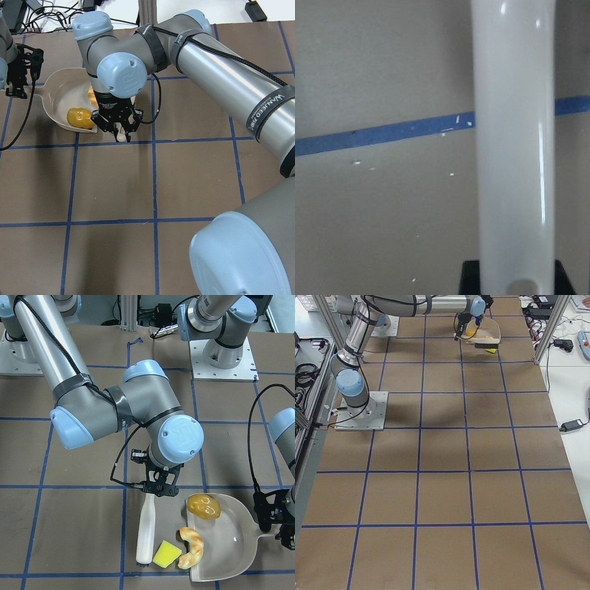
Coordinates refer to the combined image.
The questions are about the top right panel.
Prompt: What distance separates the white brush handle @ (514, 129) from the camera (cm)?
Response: 10.8 cm

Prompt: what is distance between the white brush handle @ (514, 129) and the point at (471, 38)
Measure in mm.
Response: 101 mm

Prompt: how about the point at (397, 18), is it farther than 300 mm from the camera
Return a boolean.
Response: false

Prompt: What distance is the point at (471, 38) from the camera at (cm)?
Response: 19.6 cm

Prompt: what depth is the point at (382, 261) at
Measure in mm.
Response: 256 mm

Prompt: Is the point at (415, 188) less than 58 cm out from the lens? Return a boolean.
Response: true

